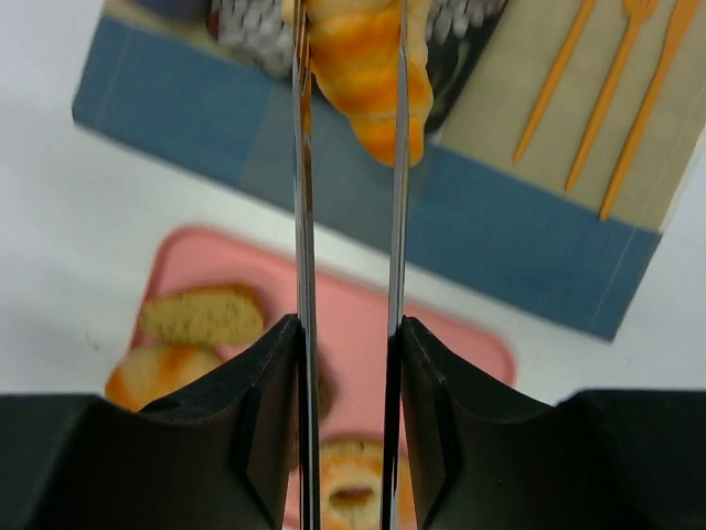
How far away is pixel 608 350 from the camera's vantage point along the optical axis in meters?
0.34

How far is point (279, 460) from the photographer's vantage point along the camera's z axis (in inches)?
4.03

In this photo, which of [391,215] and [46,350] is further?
[46,350]

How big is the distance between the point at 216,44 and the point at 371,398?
12.12 inches

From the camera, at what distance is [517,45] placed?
1.054 ft

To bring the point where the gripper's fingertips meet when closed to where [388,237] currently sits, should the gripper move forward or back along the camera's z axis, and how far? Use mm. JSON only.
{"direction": "forward", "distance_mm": 196}

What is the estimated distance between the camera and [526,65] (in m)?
0.32

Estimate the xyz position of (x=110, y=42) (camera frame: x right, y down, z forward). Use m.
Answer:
(-0.190, -0.176, 0.343)

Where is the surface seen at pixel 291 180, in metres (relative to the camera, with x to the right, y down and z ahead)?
(-0.045, -0.065, 0.345)

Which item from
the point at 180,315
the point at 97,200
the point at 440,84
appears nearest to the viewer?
the point at 440,84

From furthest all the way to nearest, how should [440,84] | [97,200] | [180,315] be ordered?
[97,200] > [180,315] > [440,84]

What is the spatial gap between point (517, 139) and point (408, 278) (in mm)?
135

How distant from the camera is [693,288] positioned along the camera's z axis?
33.0 centimetres

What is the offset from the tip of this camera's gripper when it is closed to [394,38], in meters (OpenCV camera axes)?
(0.019, -0.115, 0.032)

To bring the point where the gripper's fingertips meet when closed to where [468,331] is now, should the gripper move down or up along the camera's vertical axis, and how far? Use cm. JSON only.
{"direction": "down", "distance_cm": 3.4}

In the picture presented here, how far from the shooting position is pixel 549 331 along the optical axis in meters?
0.34

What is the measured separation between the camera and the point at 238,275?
357mm

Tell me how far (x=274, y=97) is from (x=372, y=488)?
314 mm

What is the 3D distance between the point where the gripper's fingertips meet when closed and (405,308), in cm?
20.9

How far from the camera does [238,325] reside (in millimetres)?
333

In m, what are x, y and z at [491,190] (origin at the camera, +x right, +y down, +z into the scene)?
(0.110, -0.056, 0.334)

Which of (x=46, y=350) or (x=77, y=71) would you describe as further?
(x=46, y=350)

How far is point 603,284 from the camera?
0.33m

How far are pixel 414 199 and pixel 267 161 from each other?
12.0 cm

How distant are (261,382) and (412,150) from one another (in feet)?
0.50

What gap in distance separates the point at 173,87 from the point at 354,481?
0.34 m
